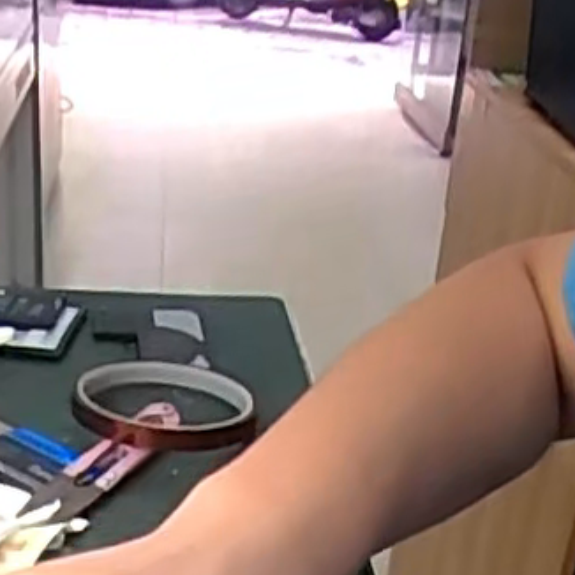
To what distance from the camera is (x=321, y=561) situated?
28.7 cm

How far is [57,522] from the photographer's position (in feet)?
1.377

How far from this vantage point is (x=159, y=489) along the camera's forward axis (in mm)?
463

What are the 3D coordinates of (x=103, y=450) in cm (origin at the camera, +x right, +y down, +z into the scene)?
(-8.1, 7.2, 47.4)

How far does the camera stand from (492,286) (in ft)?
1.406

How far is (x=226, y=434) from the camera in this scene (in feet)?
1.585

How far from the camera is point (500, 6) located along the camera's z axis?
132.3 cm

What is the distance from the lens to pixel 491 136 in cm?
119.9

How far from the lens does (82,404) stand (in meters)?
0.485

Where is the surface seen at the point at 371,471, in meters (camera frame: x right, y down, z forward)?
(0.025, 0.056, 0.326)

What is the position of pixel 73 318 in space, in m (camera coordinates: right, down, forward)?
(-0.116, 0.018, 0.598)

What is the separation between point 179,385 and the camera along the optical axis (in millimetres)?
545
